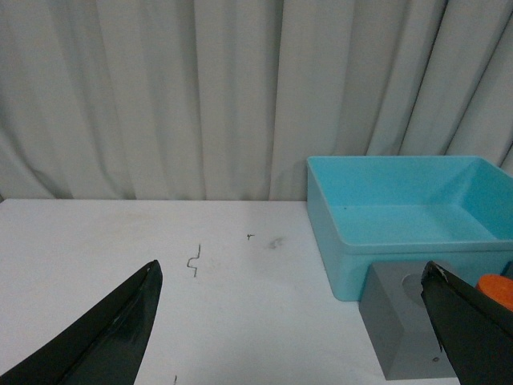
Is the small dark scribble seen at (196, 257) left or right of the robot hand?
left
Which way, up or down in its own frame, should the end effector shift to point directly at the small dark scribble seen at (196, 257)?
down
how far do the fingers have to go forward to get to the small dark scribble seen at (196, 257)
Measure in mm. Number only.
300
